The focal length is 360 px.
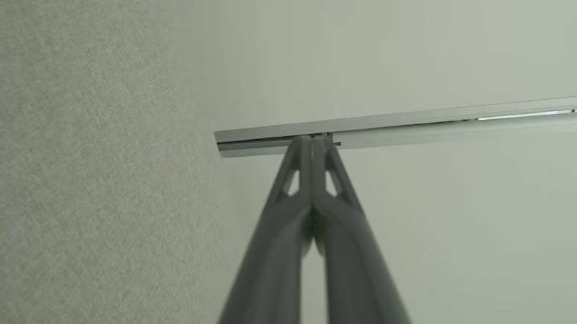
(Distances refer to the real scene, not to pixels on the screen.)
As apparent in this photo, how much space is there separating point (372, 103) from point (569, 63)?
1.258 ft

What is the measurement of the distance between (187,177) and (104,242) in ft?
0.39

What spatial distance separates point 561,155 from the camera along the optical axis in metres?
0.72

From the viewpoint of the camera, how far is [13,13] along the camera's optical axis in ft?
0.59

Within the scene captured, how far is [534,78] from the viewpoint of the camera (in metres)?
0.65

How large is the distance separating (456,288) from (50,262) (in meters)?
0.93

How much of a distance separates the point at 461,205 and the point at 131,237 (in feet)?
2.40

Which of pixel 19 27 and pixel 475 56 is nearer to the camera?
pixel 19 27

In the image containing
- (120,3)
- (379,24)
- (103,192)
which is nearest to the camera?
(103,192)

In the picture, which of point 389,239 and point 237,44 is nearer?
point 237,44

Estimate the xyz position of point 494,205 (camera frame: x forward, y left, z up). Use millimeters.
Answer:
(786, -461, -99)

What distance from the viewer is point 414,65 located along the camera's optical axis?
656mm

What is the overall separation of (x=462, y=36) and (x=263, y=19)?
14.43 inches

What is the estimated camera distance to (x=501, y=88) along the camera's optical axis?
0.66 meters

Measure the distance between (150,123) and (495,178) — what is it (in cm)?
72.9

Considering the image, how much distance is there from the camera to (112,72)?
0.25m

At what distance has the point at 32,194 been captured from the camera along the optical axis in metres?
0.19

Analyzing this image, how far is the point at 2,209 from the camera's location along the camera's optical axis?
17.1 cm

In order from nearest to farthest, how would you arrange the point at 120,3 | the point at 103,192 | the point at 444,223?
the point at 103,192 → the point at 120,3 → the point at 444,223

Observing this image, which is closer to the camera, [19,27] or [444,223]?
[19,27]

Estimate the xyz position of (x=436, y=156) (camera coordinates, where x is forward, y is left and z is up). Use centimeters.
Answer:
(75.2, -31.6, 1.1)

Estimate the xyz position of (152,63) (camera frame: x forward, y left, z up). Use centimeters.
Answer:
(30.6, 11.3, 8.3)

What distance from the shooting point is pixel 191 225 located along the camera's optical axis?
0.35 metres
